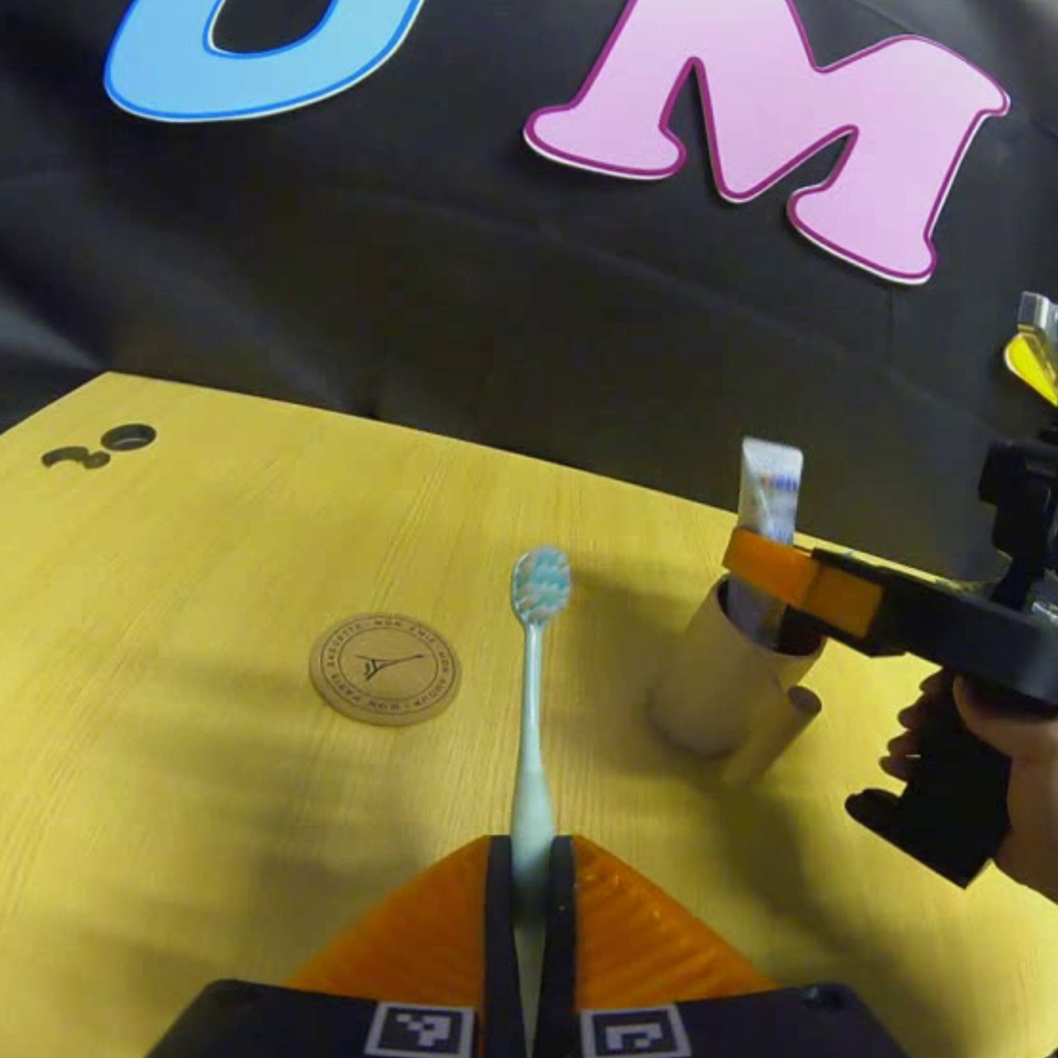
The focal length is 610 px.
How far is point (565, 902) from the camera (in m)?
0.10
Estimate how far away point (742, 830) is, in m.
0.30
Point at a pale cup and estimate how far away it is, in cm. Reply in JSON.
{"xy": [719, 689], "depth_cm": 32.0}
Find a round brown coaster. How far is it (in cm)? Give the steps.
Position in the image: (386, 670)
Endpoints: (311, 670), (458, 670)
Size in pixels = 458 − 311 = 147 px
Physical size ≈ 8.8 cm
Depth = focal length × physical size / size in pixels = 610 × 8.8 / 147 = 36.5 cm
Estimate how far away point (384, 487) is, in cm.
51.3
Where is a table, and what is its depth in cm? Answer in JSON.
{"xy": [44, 797], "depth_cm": 20.9}
